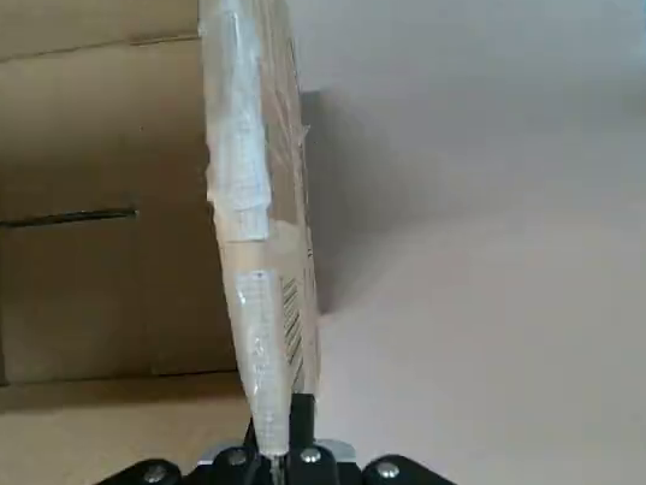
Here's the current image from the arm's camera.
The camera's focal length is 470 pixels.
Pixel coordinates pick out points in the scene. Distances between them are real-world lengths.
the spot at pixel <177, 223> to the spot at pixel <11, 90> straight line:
0.153 meters.
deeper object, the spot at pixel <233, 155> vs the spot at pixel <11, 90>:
The spot at pixel <11, 90>.
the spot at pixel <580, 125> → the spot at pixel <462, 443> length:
0.256 meters.
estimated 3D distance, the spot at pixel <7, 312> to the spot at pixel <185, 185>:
0.153 meters.
